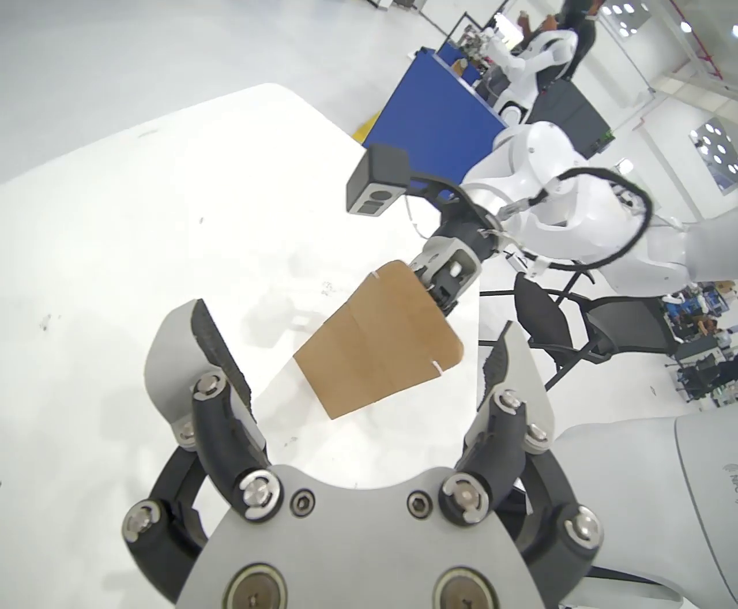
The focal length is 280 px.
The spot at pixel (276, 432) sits 9.9 inches from the camera.
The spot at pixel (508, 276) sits 96.2 inches from the camera.
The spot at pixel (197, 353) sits 3.2 inches from the camera.
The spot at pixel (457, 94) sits 44.8 inches from the camera.
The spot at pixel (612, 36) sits 173.0 inches from the camera.
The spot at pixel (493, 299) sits 81.8 inches from the camera.
